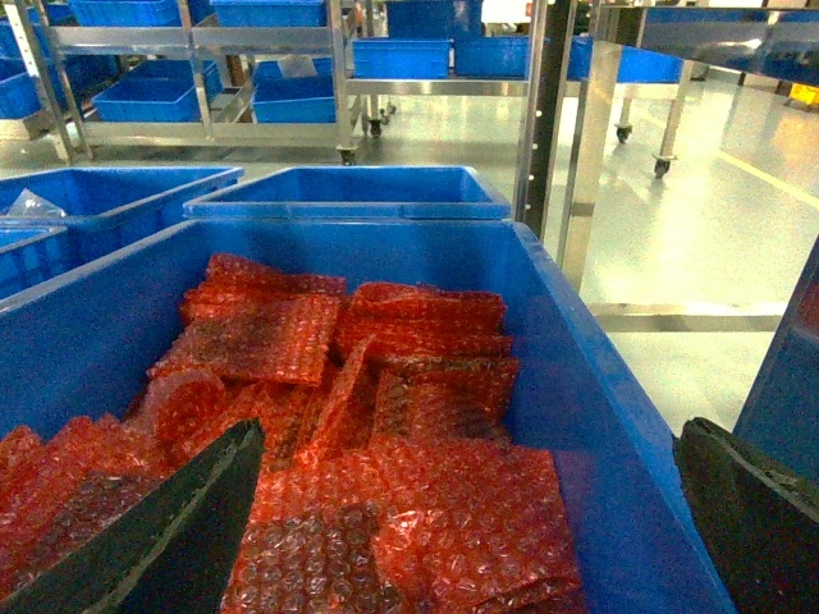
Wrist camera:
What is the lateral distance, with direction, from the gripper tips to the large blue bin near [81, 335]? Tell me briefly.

For the large blue bin near [81, 335]: 0.242 m left.

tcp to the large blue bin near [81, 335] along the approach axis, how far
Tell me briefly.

Approximately 0.215 m.

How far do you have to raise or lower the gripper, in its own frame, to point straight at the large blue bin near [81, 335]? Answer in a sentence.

For the arm to point straight at the large blue bin near [81, 335], its up/down shift in the gripper's own frame is 0.115 m down.

